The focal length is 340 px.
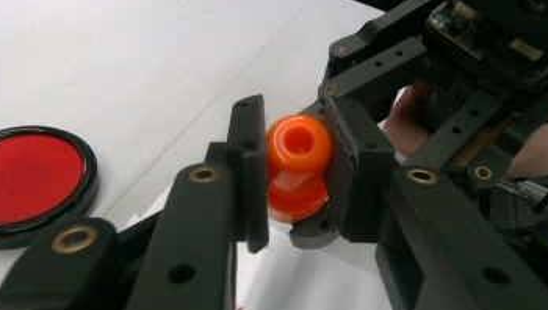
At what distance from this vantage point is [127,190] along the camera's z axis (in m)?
0.187

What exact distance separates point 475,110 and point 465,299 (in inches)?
3.86

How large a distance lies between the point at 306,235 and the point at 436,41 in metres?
0.096

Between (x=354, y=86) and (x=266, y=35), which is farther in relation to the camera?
(x=266, y=35)

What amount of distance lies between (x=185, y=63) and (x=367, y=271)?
206 mm

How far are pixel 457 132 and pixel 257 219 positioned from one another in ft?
0.280

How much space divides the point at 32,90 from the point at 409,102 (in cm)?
23.6

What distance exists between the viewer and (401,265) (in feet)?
0.249

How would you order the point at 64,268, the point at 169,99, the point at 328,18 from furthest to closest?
the point at 328,18, the point at 169,99, the point at 64,268

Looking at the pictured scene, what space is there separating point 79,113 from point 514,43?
23.2cm

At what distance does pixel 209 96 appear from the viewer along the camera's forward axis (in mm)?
255

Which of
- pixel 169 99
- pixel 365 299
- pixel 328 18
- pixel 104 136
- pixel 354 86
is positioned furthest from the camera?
pixel 328 18

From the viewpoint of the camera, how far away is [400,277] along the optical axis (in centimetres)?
7.4

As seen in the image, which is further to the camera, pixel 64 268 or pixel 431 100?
pixel 431 100

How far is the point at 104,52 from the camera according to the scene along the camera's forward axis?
26.3 cm

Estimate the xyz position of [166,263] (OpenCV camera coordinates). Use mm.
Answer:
(-16, 17, 52)

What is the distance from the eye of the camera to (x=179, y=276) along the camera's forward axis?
0.170 feet

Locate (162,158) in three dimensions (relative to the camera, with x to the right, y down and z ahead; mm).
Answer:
(-68, 2, 207)

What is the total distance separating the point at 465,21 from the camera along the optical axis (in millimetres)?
136

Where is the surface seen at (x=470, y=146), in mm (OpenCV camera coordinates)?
(72, -3, 124)

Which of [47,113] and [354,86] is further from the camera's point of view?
[47,113]

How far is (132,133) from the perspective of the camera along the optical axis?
21.5cm

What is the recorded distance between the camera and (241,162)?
0.079 meters
